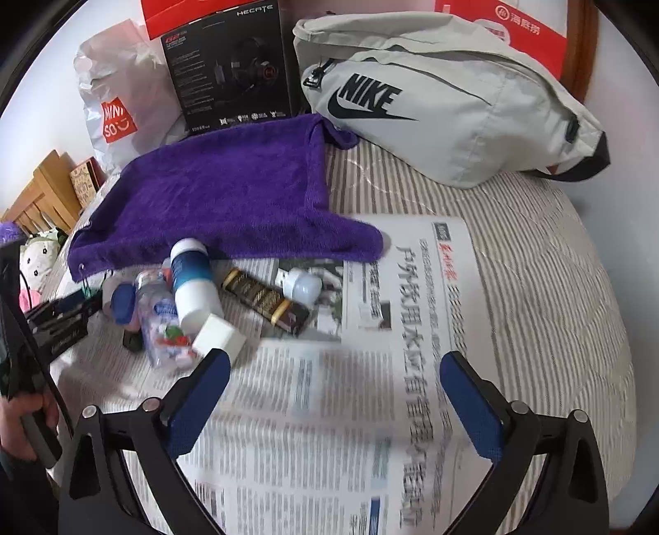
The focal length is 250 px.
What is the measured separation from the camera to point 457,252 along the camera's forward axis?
0.664ft

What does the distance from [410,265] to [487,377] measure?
0.110m

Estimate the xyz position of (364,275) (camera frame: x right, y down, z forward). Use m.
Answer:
(0.024, -0.004, 0.203)

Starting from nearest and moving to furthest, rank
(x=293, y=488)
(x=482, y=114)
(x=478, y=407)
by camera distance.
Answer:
(x=478, y=407) < (x=293, y=488) < (x=482, y=114)

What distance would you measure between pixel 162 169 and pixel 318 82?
0.277 meters

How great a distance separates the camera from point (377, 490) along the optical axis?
11.8 cm

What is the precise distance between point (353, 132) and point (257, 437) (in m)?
0.366

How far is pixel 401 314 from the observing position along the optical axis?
0.603 ft

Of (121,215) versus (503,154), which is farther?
(121,215)

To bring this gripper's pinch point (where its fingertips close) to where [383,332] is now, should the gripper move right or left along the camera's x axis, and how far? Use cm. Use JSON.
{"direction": "right", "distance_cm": 3.3}

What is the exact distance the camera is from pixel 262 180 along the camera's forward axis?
0.271m

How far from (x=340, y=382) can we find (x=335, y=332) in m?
0.037

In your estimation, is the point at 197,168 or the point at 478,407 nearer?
the point at 478,407

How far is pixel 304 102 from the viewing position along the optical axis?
374mm

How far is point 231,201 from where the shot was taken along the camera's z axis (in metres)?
0.255

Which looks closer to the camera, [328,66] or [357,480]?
[357,480]

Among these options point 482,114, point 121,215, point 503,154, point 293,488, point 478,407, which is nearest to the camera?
point 478,407

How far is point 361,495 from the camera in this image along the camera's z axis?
0.383 ft

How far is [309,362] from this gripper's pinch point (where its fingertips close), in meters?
0.048

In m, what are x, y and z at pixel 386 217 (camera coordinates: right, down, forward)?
(0.049, -0.060, 0.233)

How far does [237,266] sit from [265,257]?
2.8 cm

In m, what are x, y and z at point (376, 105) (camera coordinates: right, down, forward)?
(0.049, -0.209, 0.247)

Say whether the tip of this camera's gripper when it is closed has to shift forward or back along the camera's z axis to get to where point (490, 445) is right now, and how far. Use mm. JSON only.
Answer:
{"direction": "back", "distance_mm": 71}

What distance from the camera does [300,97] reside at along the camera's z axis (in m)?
0.360

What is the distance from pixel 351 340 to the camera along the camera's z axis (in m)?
0.176

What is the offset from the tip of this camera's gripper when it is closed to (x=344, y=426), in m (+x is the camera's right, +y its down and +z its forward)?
(0.005, 0.056, 0.012)

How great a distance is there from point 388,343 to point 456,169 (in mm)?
207
